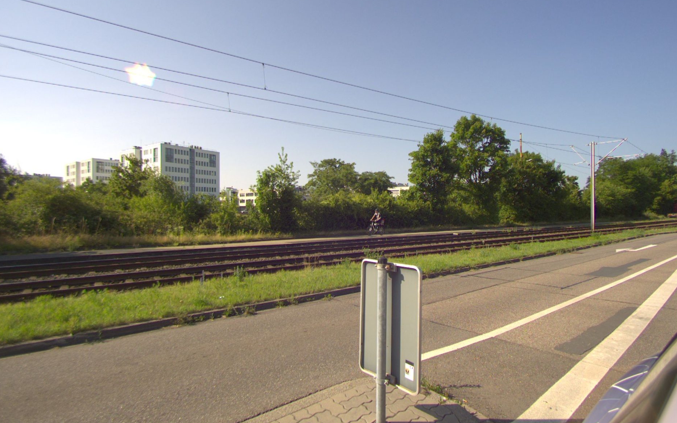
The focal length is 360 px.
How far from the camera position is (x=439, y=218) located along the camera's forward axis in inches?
1371

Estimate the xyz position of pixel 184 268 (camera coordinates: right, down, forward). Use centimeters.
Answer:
(-446, 159, 1038)

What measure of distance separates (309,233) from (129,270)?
50.0 ft

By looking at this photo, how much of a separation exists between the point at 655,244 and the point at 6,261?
26.4 m

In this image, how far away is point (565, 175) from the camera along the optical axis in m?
50.1

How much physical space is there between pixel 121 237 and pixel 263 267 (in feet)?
37.4

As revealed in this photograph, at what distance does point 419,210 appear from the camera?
108ft

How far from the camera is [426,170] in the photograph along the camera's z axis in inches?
1316

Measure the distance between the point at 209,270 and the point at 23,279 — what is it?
15.8ft

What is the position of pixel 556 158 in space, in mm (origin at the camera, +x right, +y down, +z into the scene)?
(30170, -7134, 50206)

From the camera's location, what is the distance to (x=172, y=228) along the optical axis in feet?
71.5

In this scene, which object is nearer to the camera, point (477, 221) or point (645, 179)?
point (477, 221)

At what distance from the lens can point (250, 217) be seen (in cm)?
2492

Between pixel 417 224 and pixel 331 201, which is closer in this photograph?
pixel 331 201

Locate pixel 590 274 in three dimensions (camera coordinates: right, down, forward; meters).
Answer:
(6.16, 1.48, 8.90)

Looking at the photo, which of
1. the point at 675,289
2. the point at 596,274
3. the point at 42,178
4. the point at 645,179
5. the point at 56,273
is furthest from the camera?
the point at 645,179

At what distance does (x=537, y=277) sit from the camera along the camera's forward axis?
28.3ft

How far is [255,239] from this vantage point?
22524 millimetres

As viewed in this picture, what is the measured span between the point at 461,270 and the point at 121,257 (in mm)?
12020

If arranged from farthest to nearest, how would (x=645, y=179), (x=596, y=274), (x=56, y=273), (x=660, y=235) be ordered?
(x=645, y=179), (x=660, y=235), (x=56, y=273), (x=596, y=274)

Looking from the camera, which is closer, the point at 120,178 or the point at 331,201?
the point at 331,201

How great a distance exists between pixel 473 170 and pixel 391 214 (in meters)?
14.0

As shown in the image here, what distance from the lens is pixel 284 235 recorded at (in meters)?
24.3
